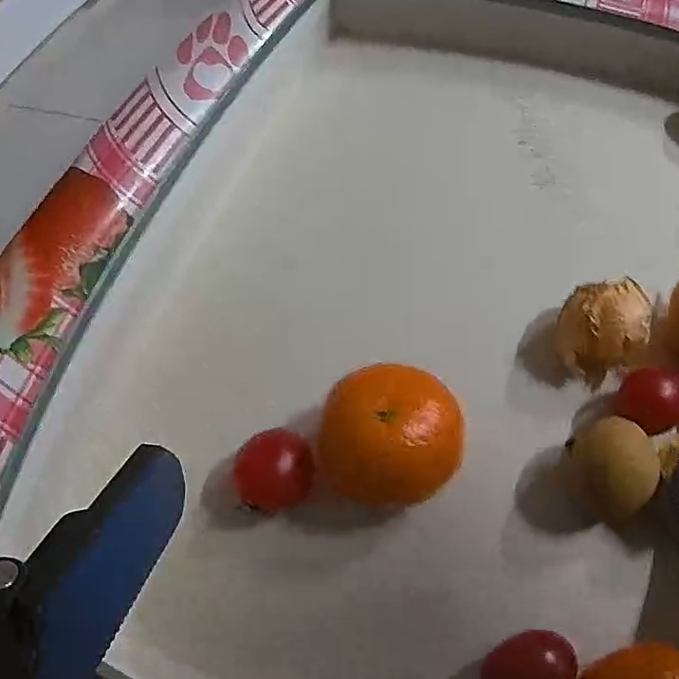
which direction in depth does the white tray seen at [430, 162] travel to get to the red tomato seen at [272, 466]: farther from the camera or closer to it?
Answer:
Closer
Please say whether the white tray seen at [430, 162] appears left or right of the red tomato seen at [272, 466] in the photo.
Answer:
Right
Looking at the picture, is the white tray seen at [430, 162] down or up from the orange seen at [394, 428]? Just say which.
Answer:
Up
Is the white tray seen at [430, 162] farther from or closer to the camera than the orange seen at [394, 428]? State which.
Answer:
Farther
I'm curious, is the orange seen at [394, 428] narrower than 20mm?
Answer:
No
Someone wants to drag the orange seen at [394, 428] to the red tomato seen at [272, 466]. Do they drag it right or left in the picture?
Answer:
Left
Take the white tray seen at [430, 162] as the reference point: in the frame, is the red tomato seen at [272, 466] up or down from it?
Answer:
Down
